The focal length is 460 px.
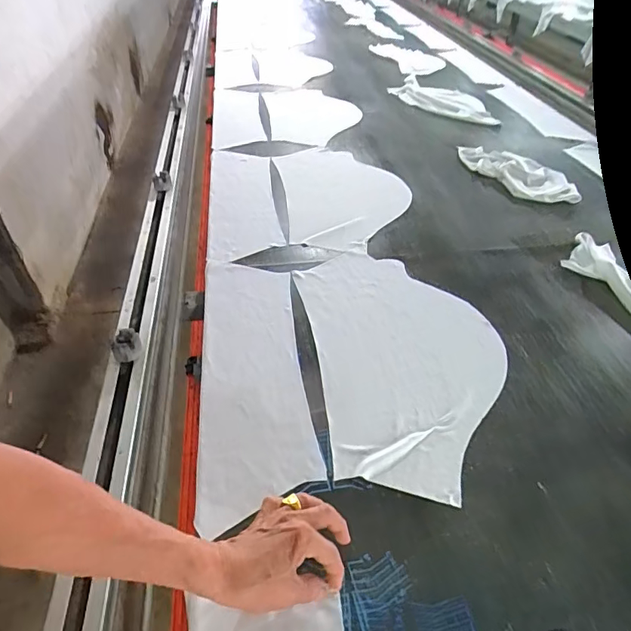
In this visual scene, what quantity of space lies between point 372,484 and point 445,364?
22.9 cm

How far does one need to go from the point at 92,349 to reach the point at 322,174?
1.082 metres

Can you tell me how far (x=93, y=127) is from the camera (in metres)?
2.360

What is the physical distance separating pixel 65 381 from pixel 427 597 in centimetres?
153.0

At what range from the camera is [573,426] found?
62.3cm

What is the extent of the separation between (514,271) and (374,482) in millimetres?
550

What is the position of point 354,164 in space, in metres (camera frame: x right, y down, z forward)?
(0.105, -0.405, 1.227)

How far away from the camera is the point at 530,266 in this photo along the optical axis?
0.899 meters

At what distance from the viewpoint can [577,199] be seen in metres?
1.102

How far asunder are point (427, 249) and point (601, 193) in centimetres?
53.5

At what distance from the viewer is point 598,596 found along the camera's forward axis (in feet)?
1.495

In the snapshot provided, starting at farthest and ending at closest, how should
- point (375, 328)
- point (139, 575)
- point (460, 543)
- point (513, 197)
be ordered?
point (513, 197) → point (375, 328) → point (460, 543) → point (139, 575)

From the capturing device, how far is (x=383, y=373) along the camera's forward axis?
2.171 ft

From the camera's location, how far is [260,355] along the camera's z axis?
2.265 feet

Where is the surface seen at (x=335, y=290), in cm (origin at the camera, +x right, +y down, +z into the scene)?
(3.5, -4.4, 79.8)

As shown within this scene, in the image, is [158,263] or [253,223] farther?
[253,223]

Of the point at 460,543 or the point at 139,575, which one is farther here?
the point at 460,543

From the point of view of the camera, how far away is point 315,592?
0.430 metres

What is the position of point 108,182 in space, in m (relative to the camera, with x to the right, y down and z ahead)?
(-1.177, -0.757, 2.589)

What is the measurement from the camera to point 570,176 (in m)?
1.162

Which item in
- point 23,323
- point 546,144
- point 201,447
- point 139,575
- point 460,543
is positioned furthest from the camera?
point 23,323

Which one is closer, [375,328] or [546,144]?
[375,328]

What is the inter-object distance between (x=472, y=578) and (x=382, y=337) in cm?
34.7
